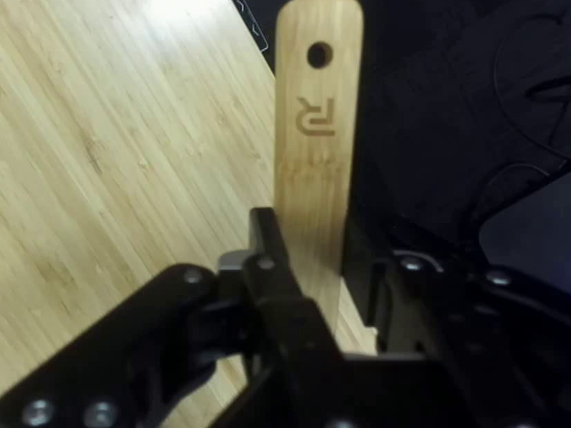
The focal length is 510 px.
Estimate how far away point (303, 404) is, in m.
0.073
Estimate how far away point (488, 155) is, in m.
1.264
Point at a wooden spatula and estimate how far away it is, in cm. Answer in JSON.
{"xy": [321, 18], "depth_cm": 14.6}
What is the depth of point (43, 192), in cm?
35.1
